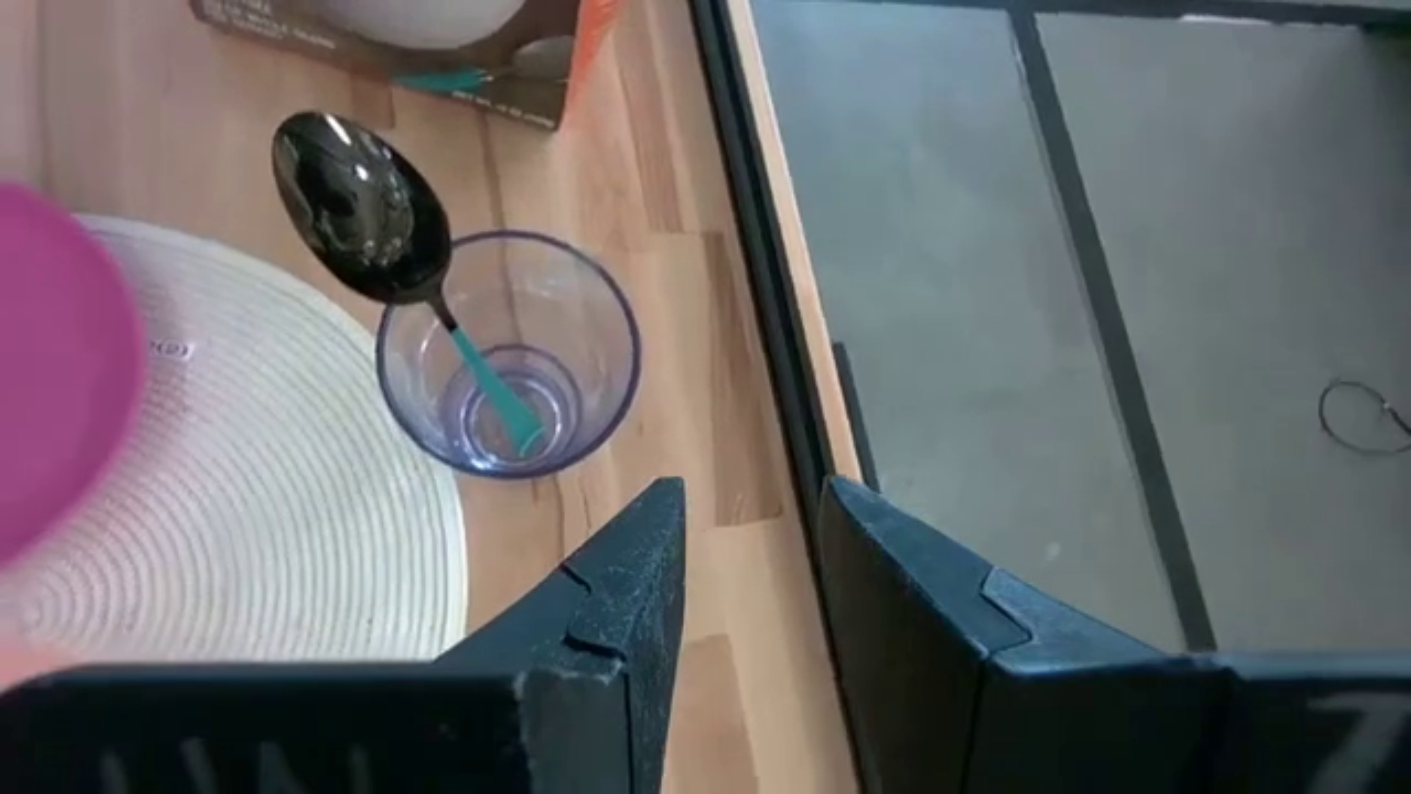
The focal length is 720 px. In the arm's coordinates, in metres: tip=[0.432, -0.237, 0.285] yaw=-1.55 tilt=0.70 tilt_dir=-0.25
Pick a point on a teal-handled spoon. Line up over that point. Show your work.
Teal-handled spoon: pixel (362, 199)
Going straight down, the gripper lands at: (602, 598)
Error right in the picture ~ -0.093 m
Error up in the picture ~ 0.106 m
Picture right, in the arm's axes = (cos(yaw), sin(yaw)) = (cos(-1.55), sin(-1.55)) = (0.021, -1.000)
Picture up, in the arm's axes = (-sin(yaw), cos(yaw)) = (1.000, 0.021)
Move = error right * picture right + error up * picture up = -0.093 * (0.021, -1.000) + 0.106 * (1.000, 0.021) = (0.104, 0.095) m
New position = tip + move = (0.432, -0.237) + (0.104, 0.095) = (0.536, -0.142) m
Distance to move = sqrt(0.104**2 + 0.095**2) = 0.141 m
Lined up already (within 0.02 m)? 0.141 >= 0.02, so no
